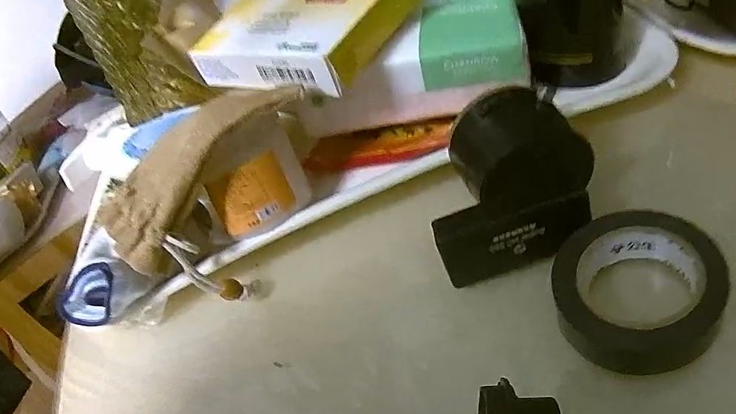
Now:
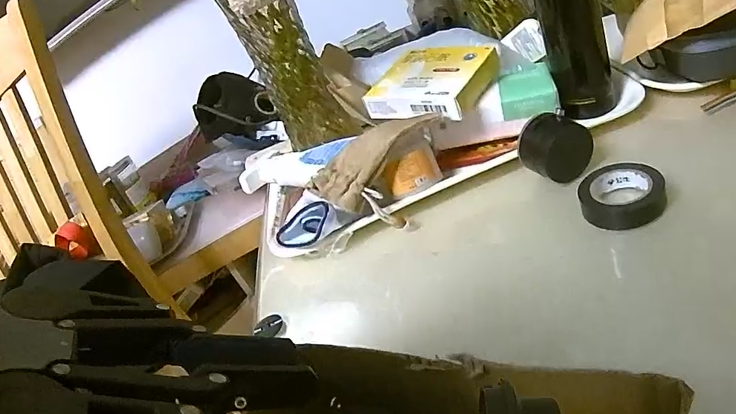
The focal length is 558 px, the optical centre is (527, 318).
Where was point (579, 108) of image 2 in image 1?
[563, 70]
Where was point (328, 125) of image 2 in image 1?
[173, 85]
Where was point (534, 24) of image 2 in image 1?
out of view
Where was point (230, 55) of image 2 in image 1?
out of view
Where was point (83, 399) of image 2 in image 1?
out of view
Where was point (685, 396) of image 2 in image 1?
out of view
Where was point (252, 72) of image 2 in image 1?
out of view
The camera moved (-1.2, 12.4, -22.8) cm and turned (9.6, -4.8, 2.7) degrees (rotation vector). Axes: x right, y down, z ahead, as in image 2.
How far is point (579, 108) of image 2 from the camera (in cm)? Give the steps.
Match in image 1: (563, 70)
Lens distortion: too large to triangulate
Depth ≈ 55.5 cm
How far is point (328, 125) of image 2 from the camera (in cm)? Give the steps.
Match in image 1: (173, 85)
Lens distortion: too large to triangulate
Depth ≈ 61.3 cm
